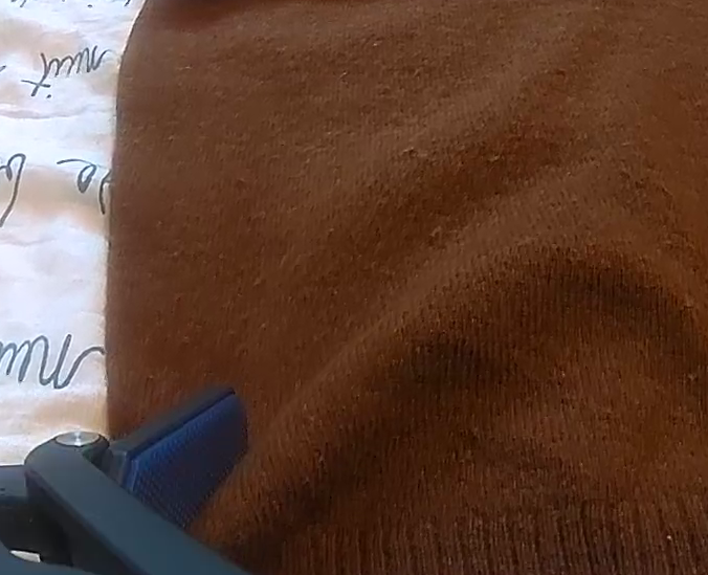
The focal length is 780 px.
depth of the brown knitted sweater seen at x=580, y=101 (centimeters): 19.9
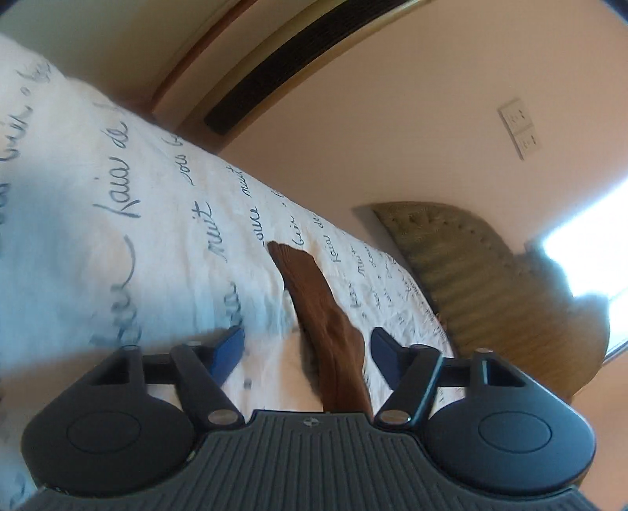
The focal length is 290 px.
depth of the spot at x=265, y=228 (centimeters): 25.0
